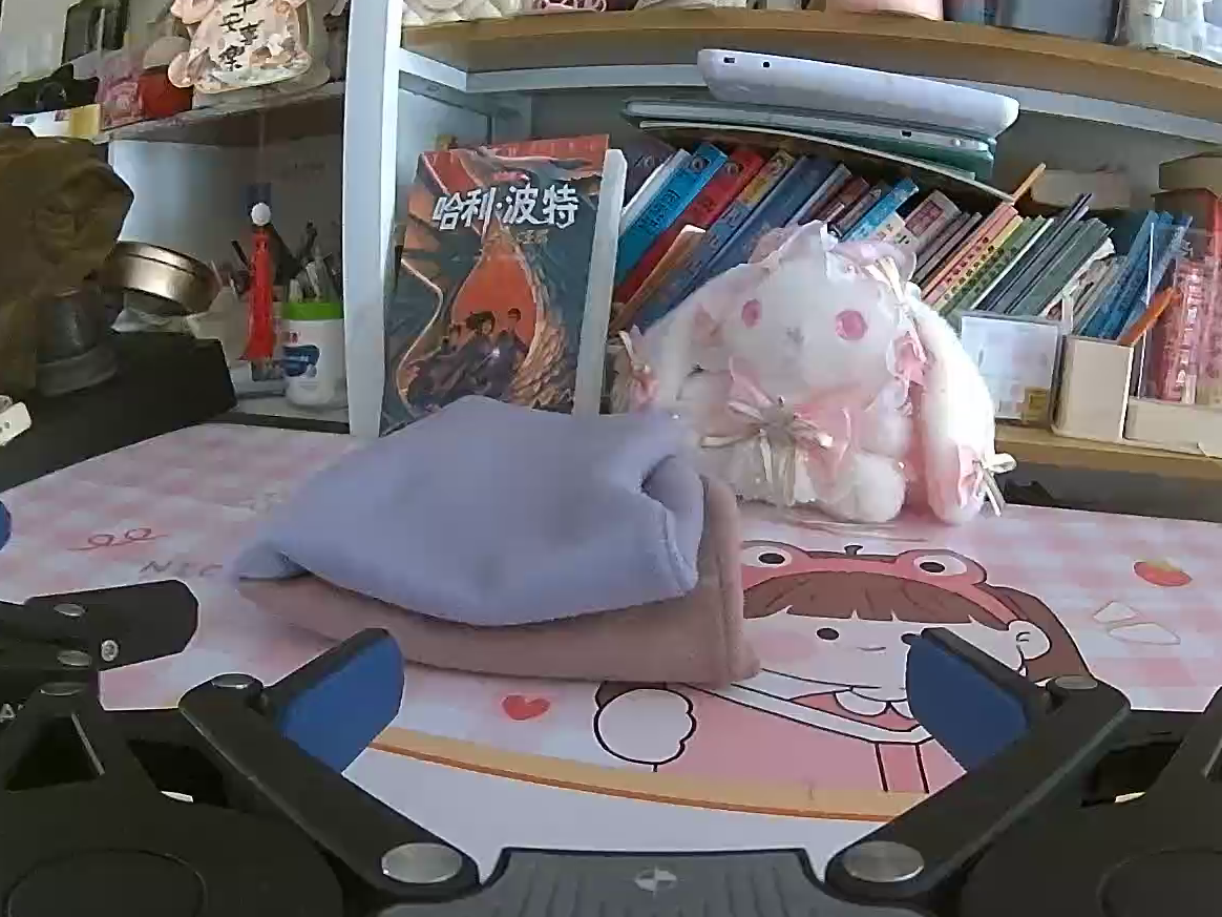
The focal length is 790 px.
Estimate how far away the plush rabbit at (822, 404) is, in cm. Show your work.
True size ≈ 18.2 cm
Edges: (727, 271), (900, 512)
Apparent size = √((900 − 727)² + (512 − 271)²) = 297 px
Distance = focal length × true size ÷ apparent size = 790 × 18.2 ÷ 297 = 48.4 cm
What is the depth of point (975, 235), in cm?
55.2
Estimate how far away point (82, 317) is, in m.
0.53
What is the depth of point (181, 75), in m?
0.55
